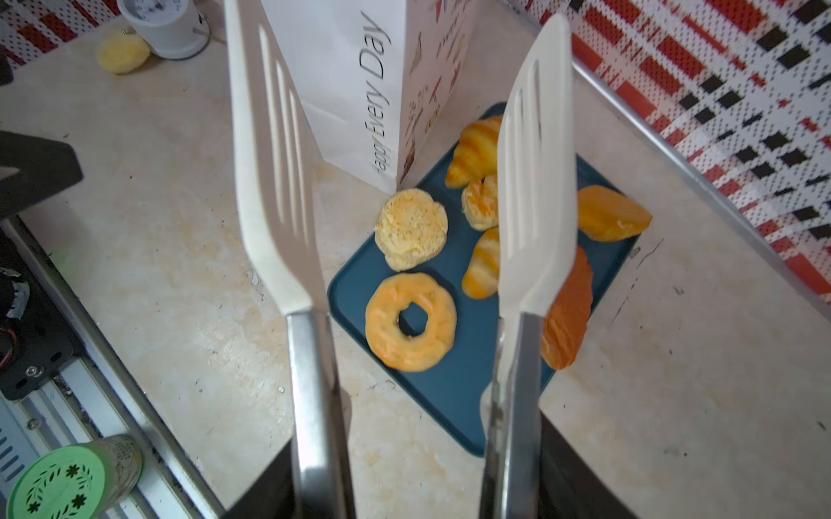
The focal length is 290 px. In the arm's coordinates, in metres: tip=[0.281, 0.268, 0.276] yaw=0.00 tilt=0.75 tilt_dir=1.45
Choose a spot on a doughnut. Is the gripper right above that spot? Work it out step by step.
Doughnut: pixel (408, 354)
Spot straight below the gripper: (393, 364)
Error right in the image ≈ 0.016 m
Error up in the image ≈ 0.011 m
Image right, in the arm's axes = (cos(yaw), sin(yaw)) = (cos(0.00), sin(0.00)) = (1.000, 0.000)
Image up, in the arm's axes = (-sin(yaw), cos(yaw)) = (0.000, 1.000)
Move = error right · image right + error up · image up = 0.016 · (1.000, 0.000) + 0.011 · (0.000, 1.000) = (0.016, 0.011) m
Goal = tip + move = (0.281, 0.268) + (0.016, 0.011) = (0.297, 0.279) m
Length of the move = √(0.016² + 0.011²) = 0.019 m
Lined up (within 0.02 m)? 0.019 < 0.02, so yes
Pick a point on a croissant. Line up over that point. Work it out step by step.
Croissant: pixel (474, 155)
Spot straight below the gripper: (393, 364)
Error right in the image ≈ 0.098 m
Error up in the image ≈ 0.235 m
Image right, in the arm's axes = (cos(yaw), sin(yaw)) = (cos(0.00), sin(0.00)) = (1.000, 0.000)
Image up, in the arm's axes = (-sin(yaw), cos(yaw)) = (0.000, 1.000)
Move = error right · image right + error up · image up = 0.098 · (1.000, 0.000) + 0.235 · (0.000, 1.000) = (0.098, 0.235) m
Goal = tip + move = (0.281, 0.268) + (0.098, 0.235) = (0.379, 0.503) m
Length of the move = √(0.098² + 0.235²) = 0.255 m
Lined up already (within 0.02 m)? 0.255 ≥ 0.02, so no
